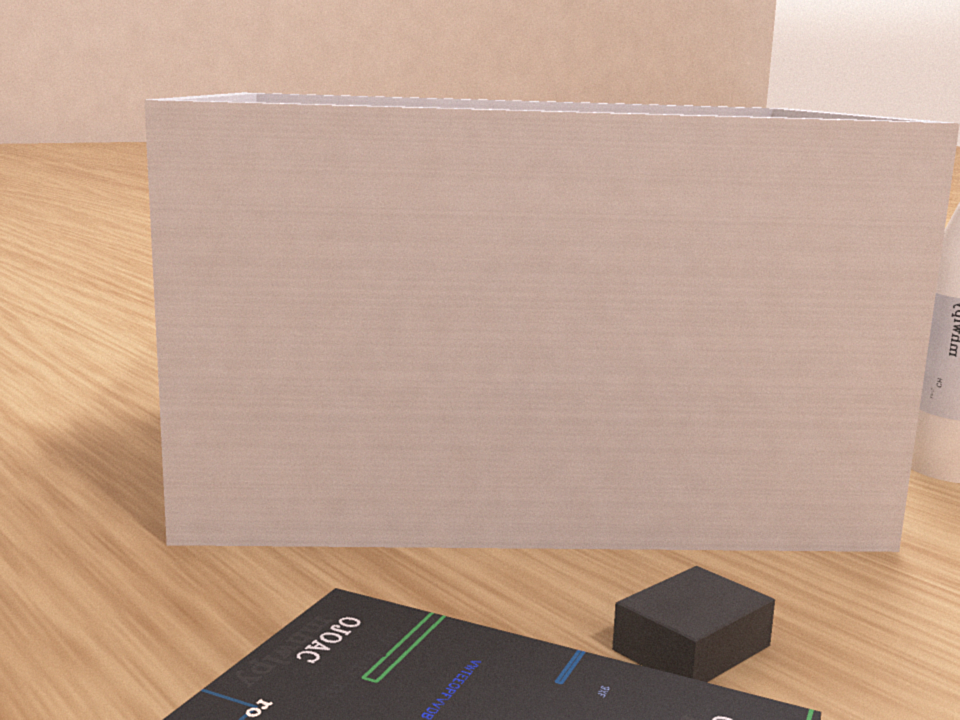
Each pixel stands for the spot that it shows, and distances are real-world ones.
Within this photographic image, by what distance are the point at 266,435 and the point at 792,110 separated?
1.355 ft

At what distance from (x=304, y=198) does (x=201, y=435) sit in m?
0.129

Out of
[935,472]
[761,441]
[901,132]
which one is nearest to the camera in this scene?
[901,132]

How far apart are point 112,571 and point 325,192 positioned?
0.208 metres

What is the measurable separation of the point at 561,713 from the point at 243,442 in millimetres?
234

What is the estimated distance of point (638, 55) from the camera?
4990 millimetres

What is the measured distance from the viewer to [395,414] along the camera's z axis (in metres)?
0.526

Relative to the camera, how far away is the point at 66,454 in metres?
0.661

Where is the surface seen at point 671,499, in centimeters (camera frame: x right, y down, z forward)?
(9.8, 7.2, 54.4)

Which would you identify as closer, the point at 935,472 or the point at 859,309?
the point at 859,309

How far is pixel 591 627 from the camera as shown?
470 millimetres

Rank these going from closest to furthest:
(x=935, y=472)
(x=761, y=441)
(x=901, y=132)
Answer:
(x=901, y=132) → (x=761, y=441) → (x=935, y=472)

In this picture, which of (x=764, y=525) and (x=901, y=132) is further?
(x=764, y=525)

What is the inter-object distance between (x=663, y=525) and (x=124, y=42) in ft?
11.003

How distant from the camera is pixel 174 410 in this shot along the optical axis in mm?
521

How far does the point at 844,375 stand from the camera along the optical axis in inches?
20.89

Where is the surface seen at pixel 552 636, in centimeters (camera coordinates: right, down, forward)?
(3.2, 12.0, 46.1)

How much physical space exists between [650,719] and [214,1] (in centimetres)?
365.1

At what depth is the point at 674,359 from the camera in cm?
52.5

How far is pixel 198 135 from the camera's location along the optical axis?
1.600 feet

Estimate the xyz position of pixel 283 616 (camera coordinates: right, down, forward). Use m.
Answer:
(-0.087, 0.114, 0.471)

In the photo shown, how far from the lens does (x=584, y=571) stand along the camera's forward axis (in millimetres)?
524

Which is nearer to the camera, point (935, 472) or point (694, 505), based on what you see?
point (694, 505)
